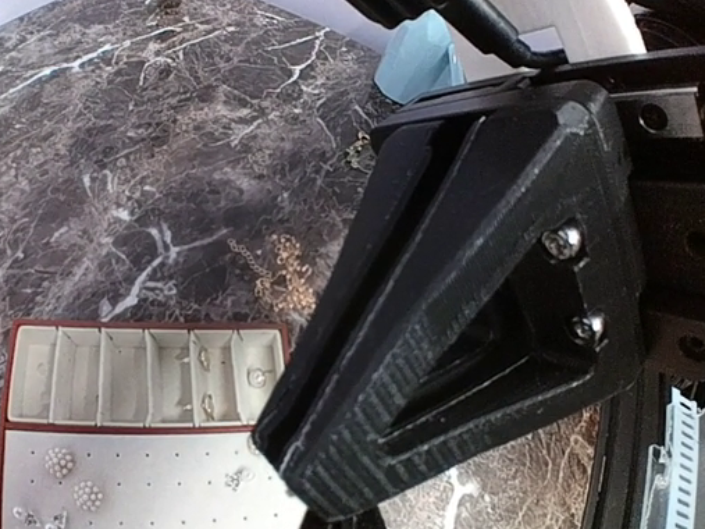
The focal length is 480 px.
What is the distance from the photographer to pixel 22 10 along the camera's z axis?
435mm

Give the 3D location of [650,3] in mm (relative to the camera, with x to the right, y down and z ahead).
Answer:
(90, -77, 109)

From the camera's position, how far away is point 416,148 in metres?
0.100

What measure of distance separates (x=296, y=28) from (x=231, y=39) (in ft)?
0.312

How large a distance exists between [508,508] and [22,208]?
14.92 inches

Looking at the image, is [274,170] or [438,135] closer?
[438,135]

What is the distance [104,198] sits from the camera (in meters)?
0.304

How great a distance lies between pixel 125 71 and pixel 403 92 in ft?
0.929

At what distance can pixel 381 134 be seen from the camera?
4.86 inches

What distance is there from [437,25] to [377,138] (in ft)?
1.188

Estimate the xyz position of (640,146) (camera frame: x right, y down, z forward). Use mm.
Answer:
(57, -23, 80)

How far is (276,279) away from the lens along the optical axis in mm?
310

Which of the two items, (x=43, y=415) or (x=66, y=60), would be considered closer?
(x=43, y=415)

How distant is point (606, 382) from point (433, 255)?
5.3cm

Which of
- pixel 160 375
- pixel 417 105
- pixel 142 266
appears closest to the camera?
pixel 417 105

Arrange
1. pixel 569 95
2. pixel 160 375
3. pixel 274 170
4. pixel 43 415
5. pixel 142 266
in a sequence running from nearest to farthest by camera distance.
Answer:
pixel 569 95 → pixel 43 415 → pixel 160 375 → pixel 142 266 → pixel 274 170

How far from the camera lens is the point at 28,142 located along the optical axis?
309 millimetres

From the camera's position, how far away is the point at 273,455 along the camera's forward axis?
0.080 metres

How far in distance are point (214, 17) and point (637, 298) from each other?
1.817 ft

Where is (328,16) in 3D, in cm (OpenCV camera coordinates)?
(-3.0, -34.4, 60.0)

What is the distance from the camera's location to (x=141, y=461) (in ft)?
0.646

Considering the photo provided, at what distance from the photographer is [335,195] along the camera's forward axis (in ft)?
1.228
